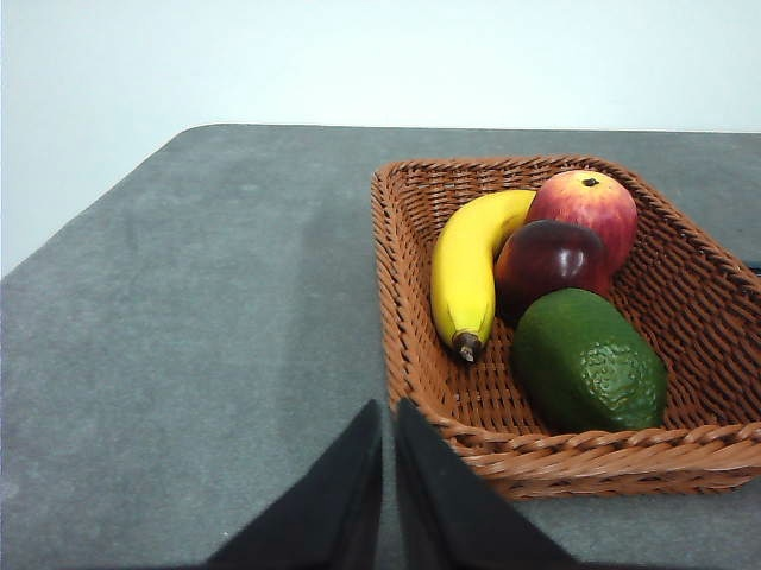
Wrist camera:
Q: Hey, quick one: is the yellow banana or the red-orange apple farther from the gripper's fingertips?
A: red-orange apple
Q: To drag the avocado across to the dark maroon fruit at (x=553, y=263), does it go up or down in the image?
A: up
Q: The wicker basket at (x=404, y=286) doesn't move. Which way, right or left, does the dark maroon fruit at (x=553, y=263) need to travel in the image to reach it?
A: left
Q: Along the image's horizontal axis, which side of the jaws does the avocado fall on?
A: right
